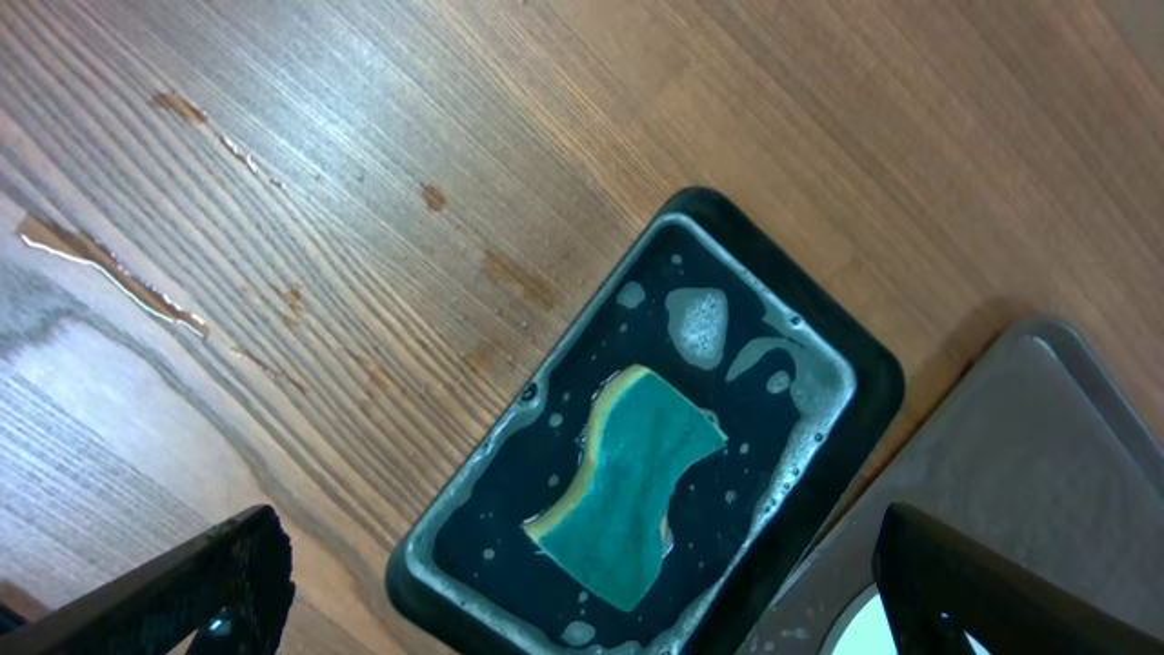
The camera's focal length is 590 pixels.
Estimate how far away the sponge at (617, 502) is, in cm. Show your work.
Physical size ≈ 12.0 cm
Edge pixels: (574, 578), (680, 393)
Apparent size = √((680 - 574)² + (578 - 393)²) = 213 px
Depth = focal length × physical size / apparent size = 590 × 12.0 / 213 = 33.2 cm
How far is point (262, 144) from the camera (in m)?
0.301
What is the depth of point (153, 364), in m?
0.289
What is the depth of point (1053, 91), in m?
0.426
